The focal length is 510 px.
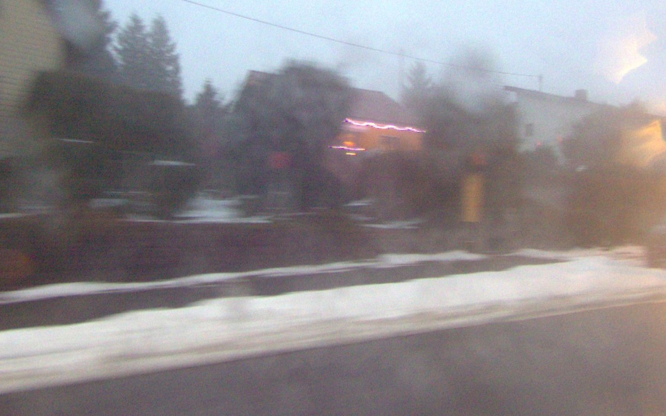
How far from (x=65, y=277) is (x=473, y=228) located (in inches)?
392

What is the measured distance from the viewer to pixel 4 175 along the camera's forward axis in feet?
22.3

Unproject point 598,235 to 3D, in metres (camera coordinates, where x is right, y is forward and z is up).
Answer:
(8.83, 17.98, -0.89)

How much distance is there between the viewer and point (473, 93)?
12.3 m

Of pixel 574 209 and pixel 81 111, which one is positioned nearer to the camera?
pixel 81 111

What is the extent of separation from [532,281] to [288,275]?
3.91 metres

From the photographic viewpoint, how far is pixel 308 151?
1323cm

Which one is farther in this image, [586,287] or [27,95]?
[27,95]

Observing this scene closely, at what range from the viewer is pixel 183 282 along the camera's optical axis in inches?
305

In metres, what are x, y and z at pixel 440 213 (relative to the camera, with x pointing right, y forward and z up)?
(2.63, 12.95, -0.13)

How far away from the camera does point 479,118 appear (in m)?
12.3

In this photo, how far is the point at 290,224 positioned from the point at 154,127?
673cm

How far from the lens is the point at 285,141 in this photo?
1318 cm

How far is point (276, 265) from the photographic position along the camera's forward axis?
922 centimetres

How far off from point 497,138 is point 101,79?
10273 mm

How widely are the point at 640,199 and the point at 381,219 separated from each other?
485 inches

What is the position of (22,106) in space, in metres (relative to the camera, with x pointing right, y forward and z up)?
(-7.99, 12.57, 2.52)

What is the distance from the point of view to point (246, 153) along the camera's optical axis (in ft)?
44.8

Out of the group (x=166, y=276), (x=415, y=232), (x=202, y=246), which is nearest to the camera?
(x=166, y=276)

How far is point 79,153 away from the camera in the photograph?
25.6 ft

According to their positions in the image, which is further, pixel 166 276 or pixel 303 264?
pixel 303 264

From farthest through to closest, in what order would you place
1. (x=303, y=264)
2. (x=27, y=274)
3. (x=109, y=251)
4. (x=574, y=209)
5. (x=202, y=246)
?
(x=574, y=209)
(x=303, y=264)
(x=202, y=246)
(x=109, y=251)
(x=27, y=274)

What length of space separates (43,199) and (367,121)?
993 inches
